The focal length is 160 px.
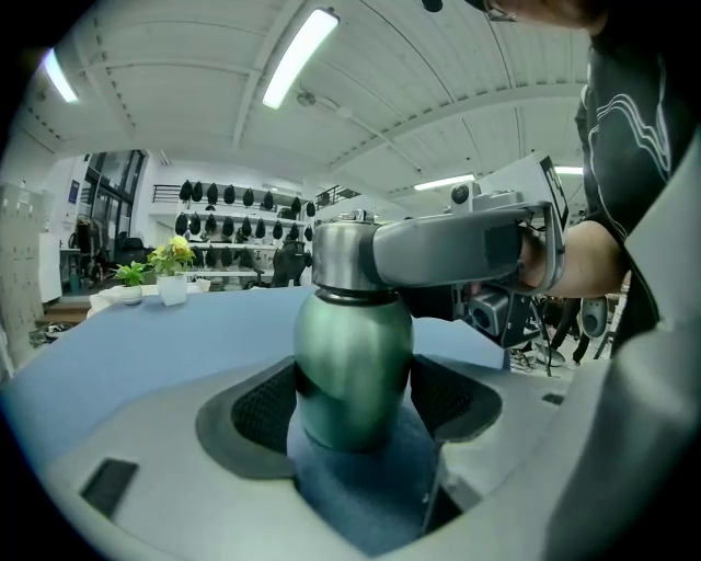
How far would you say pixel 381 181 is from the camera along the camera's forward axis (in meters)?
3.707

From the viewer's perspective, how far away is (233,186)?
5.733 feet

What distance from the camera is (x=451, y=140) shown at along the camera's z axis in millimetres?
1888

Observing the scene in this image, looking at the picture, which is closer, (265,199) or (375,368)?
(375,368)

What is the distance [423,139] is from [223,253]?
3348mm

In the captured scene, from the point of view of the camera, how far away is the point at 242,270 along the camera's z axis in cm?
203.8

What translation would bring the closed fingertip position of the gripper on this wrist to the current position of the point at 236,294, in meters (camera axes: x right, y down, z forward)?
(-0.349, -0.005, 0.310)

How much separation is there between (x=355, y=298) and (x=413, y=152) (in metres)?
3.400

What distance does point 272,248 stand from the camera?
2.248 meters

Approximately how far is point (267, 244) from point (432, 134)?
2966 mm

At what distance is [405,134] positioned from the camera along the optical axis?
5.907 ft

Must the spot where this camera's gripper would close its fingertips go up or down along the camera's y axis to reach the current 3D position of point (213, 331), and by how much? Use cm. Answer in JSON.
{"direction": "down", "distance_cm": 3.2}

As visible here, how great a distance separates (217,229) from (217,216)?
6.72 inches

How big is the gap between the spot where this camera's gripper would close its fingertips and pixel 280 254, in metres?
2.014

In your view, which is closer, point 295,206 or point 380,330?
point 380,330

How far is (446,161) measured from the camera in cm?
247.2

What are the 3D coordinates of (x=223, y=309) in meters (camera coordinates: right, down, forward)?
(-0.279, 0.069, 0.300)

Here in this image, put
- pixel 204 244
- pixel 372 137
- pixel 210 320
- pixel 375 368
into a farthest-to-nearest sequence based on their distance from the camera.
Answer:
pixel 372 137 > pixel 204 244 > pixel 210 320 > pixel 375 368

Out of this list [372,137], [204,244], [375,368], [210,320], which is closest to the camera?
[375,368]

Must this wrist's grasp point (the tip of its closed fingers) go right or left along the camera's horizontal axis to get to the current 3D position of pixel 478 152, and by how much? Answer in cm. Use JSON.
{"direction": "right", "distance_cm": 208.0}

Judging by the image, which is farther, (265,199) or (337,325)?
(265,199)

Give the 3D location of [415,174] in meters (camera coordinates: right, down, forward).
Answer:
(1.381, -2.283, 3.194)

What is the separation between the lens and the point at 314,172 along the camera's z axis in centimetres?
299.5

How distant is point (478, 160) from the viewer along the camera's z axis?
7.104 ft

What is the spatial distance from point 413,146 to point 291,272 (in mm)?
2774

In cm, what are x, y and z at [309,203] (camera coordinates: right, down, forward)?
(-71.8, -121.7, 252.3)

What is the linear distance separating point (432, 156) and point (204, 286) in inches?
141.48
